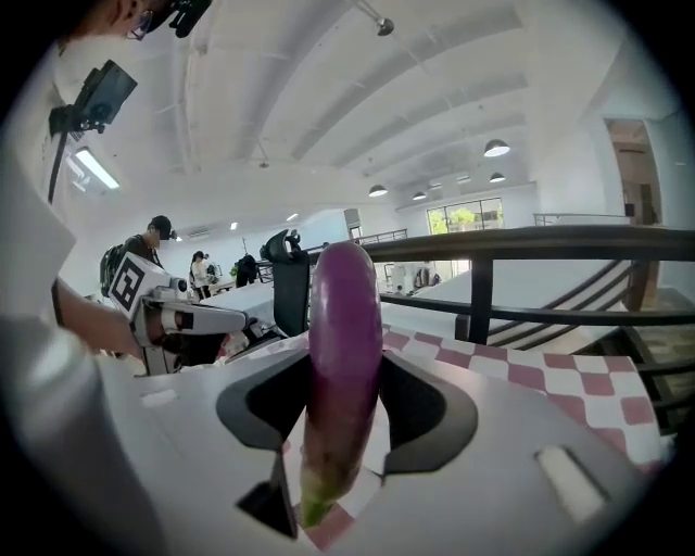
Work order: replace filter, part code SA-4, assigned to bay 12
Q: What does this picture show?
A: A purple eggplant is held upright between the dark jaws of a gripper in a bright, white-walled room.
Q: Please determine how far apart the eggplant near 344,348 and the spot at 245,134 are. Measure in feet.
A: Around 13.9 feet.
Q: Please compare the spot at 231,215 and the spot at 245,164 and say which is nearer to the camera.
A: The spot at 245,164.
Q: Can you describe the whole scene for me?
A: My gripper is holding a purple eggplant over a red and white checkered cloth, with a dark railing just behind it. Someone is close by on the left, near another device with a black and white square marker on it. Farther back, other people are standing in a large white room with hanging lamps and a window with greenery outside.
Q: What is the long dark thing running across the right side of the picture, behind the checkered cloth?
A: A railing
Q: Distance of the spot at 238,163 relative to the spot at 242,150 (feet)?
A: Around 1.7 feet.
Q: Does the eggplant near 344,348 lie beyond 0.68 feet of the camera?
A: No.
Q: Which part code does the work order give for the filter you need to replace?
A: The part code is SA-4.
